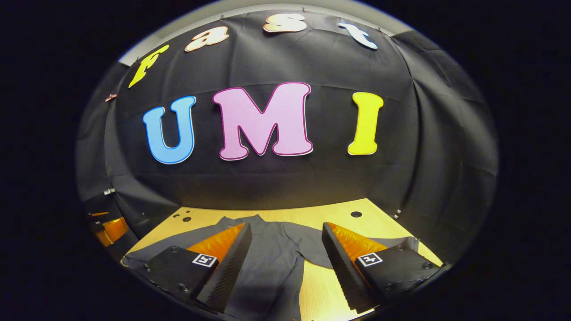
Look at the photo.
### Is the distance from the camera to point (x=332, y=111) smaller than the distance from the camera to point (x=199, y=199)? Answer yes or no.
yes

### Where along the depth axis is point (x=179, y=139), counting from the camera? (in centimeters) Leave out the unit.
45.8

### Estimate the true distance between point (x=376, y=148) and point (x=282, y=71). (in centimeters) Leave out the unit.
55.4

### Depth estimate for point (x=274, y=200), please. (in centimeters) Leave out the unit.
64.6

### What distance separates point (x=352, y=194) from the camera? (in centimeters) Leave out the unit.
67.3

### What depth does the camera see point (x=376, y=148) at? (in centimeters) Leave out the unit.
57.4

